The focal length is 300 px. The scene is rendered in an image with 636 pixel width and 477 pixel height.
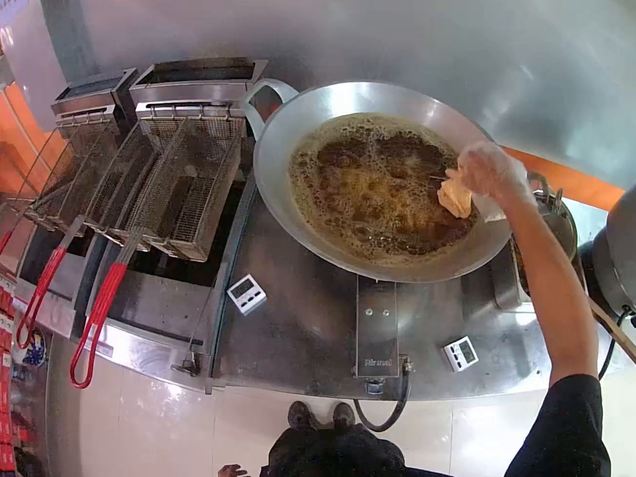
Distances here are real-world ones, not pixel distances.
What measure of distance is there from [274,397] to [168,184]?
112.6 centimetres

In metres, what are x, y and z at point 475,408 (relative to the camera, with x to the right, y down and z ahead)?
(0.751, 0.859, 1.161)

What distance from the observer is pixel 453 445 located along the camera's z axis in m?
1.133

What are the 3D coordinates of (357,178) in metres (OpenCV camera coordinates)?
(0.076, -0.119, 0.578)

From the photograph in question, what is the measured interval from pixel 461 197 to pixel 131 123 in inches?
33.85

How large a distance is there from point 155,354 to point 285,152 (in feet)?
1.744

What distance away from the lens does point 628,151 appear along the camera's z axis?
66.6 centimetres

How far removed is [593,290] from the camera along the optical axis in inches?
26.08

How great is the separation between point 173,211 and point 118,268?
322 millimetres

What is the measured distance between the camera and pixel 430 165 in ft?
1.982

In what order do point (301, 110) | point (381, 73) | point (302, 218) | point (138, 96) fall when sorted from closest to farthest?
1. point (302, 218)
2. point (301, 110)
3. point (138, 96)
4. point (381, 73)

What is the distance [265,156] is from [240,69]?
34.0 centimetres

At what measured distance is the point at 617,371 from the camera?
0.498m

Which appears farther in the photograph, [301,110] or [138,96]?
[138,96]

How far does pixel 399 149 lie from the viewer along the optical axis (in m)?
0.621

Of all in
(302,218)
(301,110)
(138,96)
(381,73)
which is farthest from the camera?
(381,73)

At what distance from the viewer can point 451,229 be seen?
0.527 m

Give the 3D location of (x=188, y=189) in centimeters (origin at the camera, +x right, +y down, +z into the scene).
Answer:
(-33.1, -12.1, 70.2)

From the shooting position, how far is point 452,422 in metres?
1.190

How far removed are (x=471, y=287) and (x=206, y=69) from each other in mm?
913

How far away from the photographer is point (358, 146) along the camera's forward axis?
2.043 feet

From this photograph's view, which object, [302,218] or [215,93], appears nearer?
[302,218]
